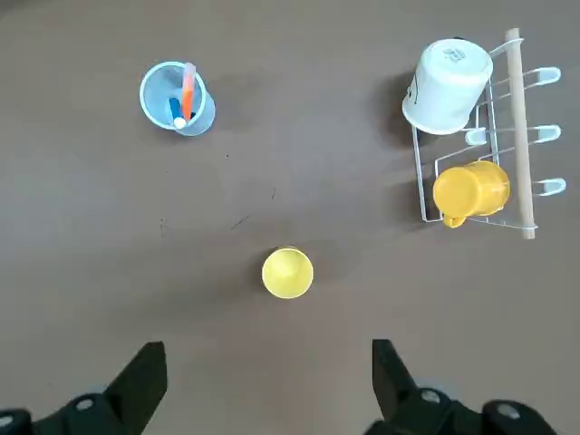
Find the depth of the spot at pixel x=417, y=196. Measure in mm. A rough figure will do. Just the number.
588

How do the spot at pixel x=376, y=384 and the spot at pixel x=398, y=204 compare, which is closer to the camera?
spot at pixel x=376, y=384

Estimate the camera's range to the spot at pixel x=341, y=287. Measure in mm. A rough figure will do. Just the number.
605

